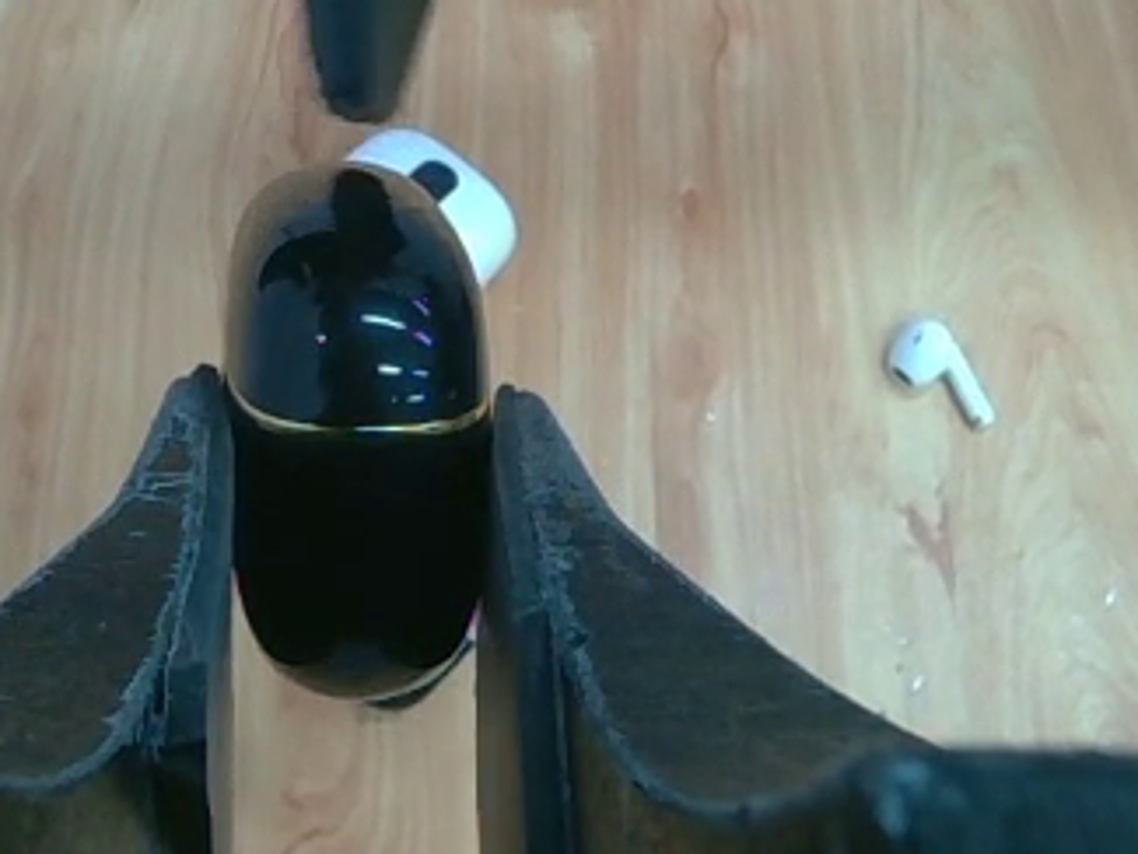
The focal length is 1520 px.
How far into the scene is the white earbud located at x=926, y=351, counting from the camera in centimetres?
39.8
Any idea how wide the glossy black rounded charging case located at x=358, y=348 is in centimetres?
2.1
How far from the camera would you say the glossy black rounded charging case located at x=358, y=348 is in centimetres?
12.3
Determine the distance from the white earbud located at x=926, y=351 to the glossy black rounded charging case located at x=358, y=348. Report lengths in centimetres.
31.1
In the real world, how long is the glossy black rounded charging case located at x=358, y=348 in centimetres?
4.6
